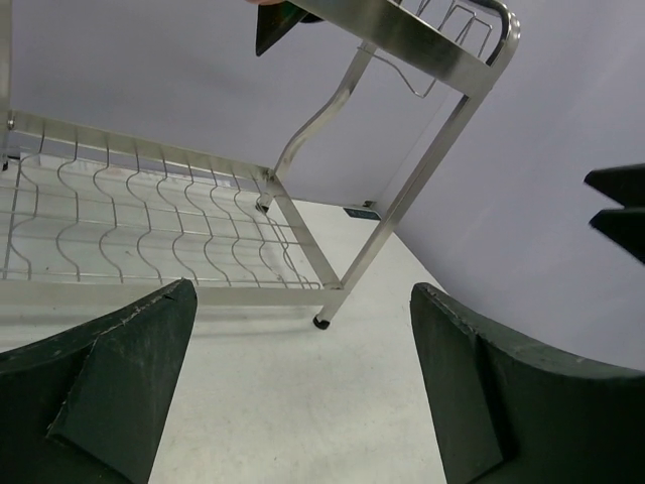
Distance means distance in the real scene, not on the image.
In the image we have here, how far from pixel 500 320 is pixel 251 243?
503 millimetres

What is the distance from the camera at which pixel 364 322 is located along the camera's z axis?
60.3 cm

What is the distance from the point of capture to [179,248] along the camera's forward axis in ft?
1.74

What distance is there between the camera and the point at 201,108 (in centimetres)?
63.8

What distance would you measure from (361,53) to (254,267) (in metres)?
0.33

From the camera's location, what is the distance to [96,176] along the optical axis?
0.56 metres

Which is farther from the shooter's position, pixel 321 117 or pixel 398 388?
pixel 321 117

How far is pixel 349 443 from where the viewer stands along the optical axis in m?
0.42

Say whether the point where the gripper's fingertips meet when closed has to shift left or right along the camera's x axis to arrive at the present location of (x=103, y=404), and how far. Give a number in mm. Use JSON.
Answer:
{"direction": "left", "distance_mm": 42}

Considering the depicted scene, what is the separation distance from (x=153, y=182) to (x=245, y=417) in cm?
39.8

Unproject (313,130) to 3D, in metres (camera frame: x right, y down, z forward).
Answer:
(-0.001, -0.177, 0.607)

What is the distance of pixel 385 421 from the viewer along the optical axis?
1.545 ft

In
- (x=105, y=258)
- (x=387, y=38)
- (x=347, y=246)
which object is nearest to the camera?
(x=387, y=38)

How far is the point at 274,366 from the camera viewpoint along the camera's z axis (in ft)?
1.50

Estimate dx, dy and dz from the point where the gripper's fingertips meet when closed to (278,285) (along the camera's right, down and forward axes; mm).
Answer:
(-47, 41, 421)

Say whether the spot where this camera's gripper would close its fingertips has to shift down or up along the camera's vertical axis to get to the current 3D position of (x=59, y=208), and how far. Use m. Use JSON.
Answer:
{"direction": "up", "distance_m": 0.063}

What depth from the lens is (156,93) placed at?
1.937 ft

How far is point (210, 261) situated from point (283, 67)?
351 mm

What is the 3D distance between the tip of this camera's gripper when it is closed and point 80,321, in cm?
33.4

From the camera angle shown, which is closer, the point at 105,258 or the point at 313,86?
the point at 105,258

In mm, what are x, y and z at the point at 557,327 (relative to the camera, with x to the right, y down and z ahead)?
(427, 143, 689)

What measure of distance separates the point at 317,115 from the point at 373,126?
0.28 meters

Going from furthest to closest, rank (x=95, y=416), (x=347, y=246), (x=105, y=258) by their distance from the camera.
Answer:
(x=347, y=246)
(x=105, y=258)
(x=95, y=416)

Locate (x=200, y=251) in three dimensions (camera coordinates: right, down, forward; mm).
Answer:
(-159, 8, 547)

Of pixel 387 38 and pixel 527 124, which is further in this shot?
pixel 527 124

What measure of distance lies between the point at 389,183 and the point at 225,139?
0.45 meters

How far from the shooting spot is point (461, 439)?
9.8 cm
